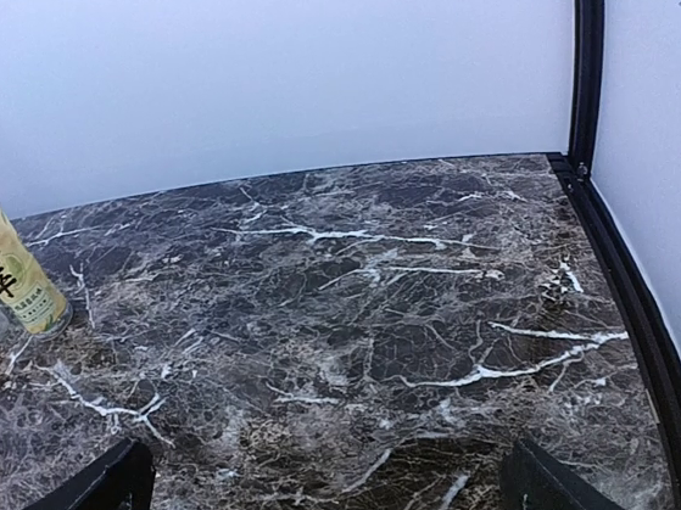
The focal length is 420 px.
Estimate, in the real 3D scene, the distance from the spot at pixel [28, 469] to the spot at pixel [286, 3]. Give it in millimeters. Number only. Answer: 575
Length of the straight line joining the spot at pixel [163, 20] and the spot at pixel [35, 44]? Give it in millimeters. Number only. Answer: 257
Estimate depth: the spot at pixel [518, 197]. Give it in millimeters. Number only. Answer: 431
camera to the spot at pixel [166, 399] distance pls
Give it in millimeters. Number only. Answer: 315
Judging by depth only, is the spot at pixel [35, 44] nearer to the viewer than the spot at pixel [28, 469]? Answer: no
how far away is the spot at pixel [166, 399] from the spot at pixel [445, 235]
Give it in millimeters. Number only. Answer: 302
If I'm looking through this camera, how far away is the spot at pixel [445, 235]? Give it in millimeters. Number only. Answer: 408
